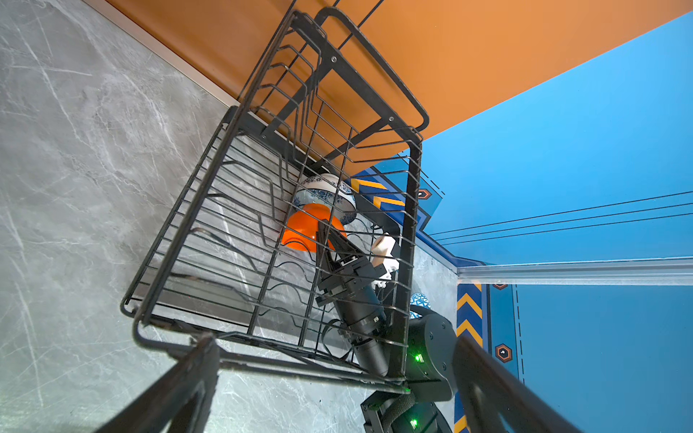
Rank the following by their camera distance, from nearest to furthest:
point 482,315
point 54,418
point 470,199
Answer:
point 54,418 → point 470,199 → point 482,315

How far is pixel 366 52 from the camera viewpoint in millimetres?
329

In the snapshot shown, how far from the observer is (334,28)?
1.028 feet

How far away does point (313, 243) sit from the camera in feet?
1.378

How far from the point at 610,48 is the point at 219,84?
21.22 inches

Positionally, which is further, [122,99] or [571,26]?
[122,99]

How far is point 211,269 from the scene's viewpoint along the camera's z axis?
1.178 ft

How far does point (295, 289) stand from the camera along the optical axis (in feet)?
1.404

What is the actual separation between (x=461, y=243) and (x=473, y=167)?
338mm

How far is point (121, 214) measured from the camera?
0.307 m

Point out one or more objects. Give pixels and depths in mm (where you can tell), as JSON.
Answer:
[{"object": "black wire dish rack", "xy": [285, 362]}, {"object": "plain orange bowl", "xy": [300, 232]}, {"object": "blue-white floral bowl", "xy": [326, 191], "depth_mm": 387}]

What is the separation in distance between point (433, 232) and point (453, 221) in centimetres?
8.8

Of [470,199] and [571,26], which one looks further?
[470,199]

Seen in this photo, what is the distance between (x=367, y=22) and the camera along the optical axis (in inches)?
11.75

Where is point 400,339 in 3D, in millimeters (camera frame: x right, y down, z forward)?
(60, 112, 230)

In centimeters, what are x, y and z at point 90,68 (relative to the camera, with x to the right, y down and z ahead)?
(-32.1, -17.5, 31.5)

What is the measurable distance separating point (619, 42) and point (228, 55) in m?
0.492

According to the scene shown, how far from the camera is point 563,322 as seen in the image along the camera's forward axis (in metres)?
0.647
